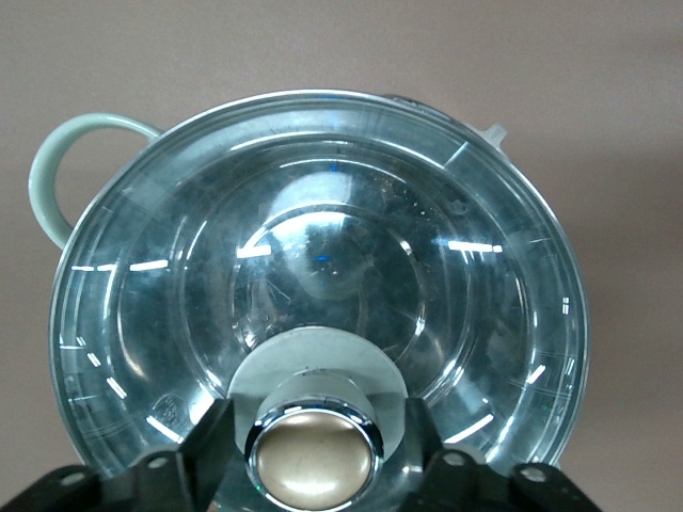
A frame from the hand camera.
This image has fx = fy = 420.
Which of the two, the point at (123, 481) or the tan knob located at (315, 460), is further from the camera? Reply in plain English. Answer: Between the point at (123, 481) and the tan knob located at (315, 460), the object deeper in the scene is the tan knob located at (315, 460).
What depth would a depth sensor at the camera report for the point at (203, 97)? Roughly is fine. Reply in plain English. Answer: From the viewpoint of this photo, the point at (203, 97) is 29 centimetres away.
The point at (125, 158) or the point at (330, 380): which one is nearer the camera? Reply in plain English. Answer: When the point at (125, 158) and the point at (330, 380) are compared by distance to the camera, the closer is the point at (330, 380).
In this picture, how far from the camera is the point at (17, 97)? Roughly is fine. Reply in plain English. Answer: Along the camera's viewing axis, the point at (17, 97) is 29 centimetres out.
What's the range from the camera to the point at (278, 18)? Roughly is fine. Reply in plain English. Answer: From where the picture was taken, the point at (278, 18) is about 28 centimetres away.
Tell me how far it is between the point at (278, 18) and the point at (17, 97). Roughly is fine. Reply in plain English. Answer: The point at (17, 97) lies at a distance from the point at (278, 18) of about 19 centimetres.
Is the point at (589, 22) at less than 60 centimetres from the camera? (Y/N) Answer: Y
